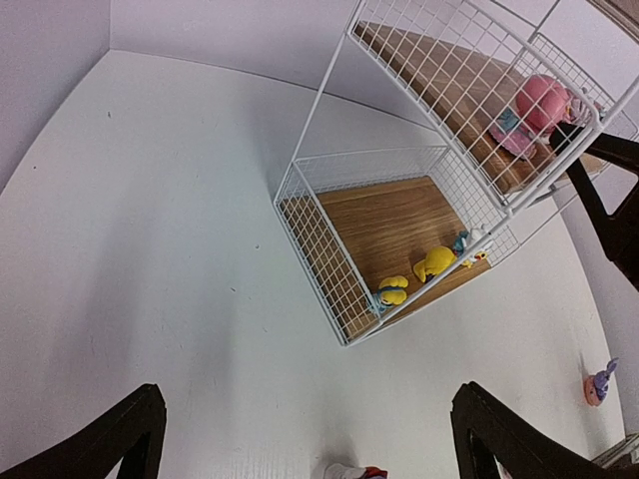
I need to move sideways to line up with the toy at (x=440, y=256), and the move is 0.158 metres right.
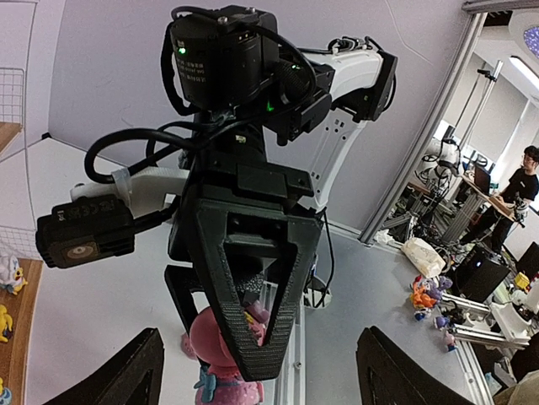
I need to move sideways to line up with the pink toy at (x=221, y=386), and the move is 0.019 metres left.
